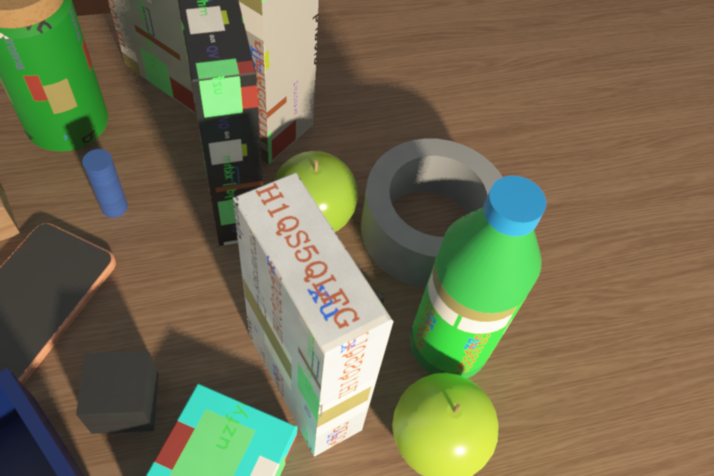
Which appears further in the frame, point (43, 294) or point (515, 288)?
point (43, 294)

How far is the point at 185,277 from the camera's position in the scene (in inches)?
20.92

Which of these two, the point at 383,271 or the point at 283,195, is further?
the point at 383,271

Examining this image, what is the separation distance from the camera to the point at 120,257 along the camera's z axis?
536 millimetres

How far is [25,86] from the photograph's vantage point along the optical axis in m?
0.514

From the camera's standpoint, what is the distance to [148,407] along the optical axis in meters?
0.450

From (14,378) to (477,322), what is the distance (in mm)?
283

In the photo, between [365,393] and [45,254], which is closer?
[365,393]

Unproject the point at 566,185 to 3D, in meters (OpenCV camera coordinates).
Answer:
(0.182, -0.046, 0.609)

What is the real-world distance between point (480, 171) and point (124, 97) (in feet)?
1.053

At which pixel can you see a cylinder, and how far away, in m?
(105, 182), 0.517 m

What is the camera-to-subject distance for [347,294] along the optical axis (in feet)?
1.108

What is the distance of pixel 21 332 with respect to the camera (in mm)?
489

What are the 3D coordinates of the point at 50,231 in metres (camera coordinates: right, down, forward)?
(-0.234, -0.005, 0.534)

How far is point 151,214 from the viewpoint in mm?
559

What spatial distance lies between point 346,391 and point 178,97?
0.347 metres

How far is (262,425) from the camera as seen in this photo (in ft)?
1.466

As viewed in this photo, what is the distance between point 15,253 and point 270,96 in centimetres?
22.3
